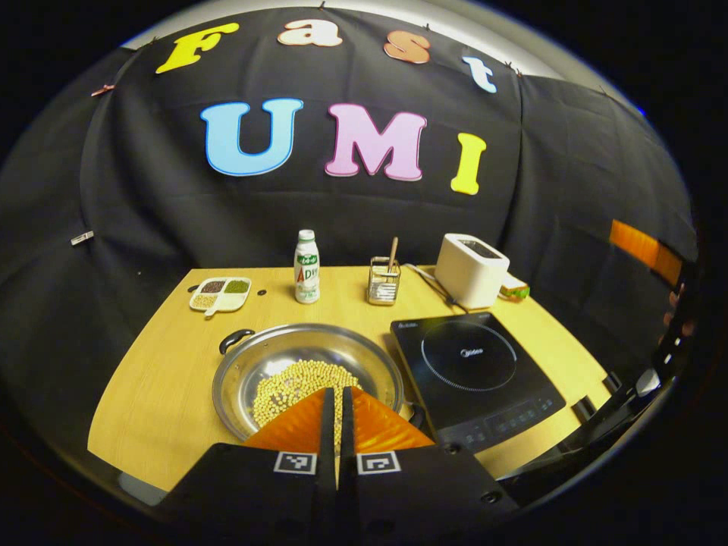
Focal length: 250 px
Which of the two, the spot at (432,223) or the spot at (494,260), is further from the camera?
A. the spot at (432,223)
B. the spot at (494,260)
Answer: A
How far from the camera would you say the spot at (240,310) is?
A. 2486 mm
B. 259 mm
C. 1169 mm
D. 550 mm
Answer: D
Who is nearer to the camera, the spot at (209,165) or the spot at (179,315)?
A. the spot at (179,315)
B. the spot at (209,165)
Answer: A
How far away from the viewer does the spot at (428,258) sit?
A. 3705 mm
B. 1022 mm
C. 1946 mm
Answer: B
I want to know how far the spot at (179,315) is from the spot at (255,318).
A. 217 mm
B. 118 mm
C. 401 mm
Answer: A
